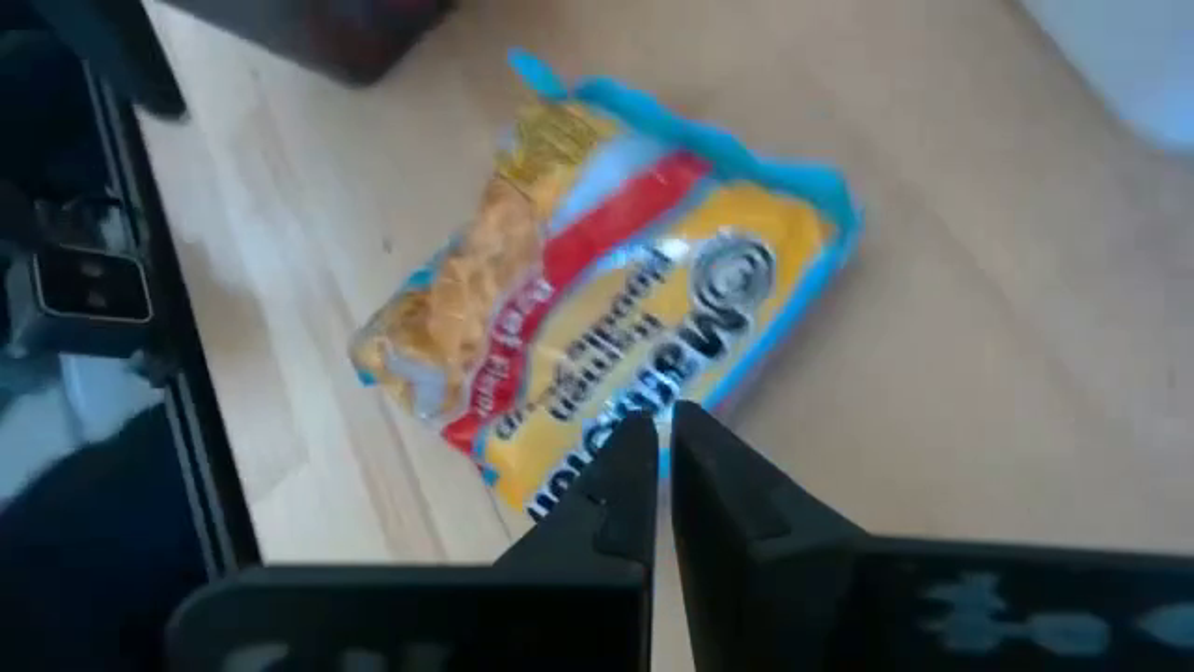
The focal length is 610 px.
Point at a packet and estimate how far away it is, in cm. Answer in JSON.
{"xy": [644, 258], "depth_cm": 14.2}
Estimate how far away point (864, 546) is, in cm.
4.2
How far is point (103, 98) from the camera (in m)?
0.367
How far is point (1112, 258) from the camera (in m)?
0.131
